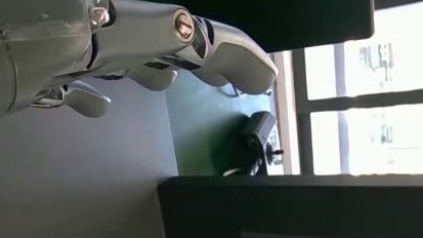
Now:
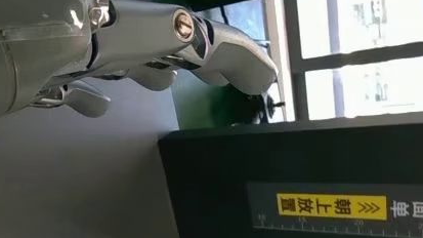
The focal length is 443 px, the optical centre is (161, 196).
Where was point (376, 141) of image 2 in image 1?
[365, 200]
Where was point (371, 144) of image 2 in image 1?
[360, 203]
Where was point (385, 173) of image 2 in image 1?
[373, 232]
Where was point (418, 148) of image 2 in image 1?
[405, 209]
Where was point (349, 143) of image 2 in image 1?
[339, 200]
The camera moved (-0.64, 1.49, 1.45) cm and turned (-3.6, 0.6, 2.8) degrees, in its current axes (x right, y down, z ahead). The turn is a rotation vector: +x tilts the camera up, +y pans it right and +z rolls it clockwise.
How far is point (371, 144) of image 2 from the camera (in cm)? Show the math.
Match in image 1: (360, 203)
Lens distortion: small
With the camera's turn undone = (360, 203) rotated by (3.6, -0.6, -2.8) degrees = (354, 166)
Parallax in y = 166 - 144 = 22 px
Pixels from centre = 166 - 196 = -30 px
Depth = (focal length × move down - pixels from centre × move ahead) / parallax = (443 × 1.49 - (-30) × 1.45) / 22 = (660.07 - (-43.5)) / 22 = 703.57 / 22 = 32.0 cm
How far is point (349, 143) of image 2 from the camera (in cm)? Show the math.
Match in image 1: (339, 200)
Lens distortion: small
With the camera's turn undone = (339, 200) rotated by (3.6, -0.6, -2.8) degrees = (333, 164)
Parallax in y = 164 - 143 = 21 px
Pixels from centre = 164 - 196 = -32 px
Depth = (focal length × move down - pixels from centre × move ahead) / parallax = (443 × 1.49 - (-32) × 1.45) / 21 = (660.07 - (-46.4)) / 21 = 706.47 / 21 = 33.6 cm
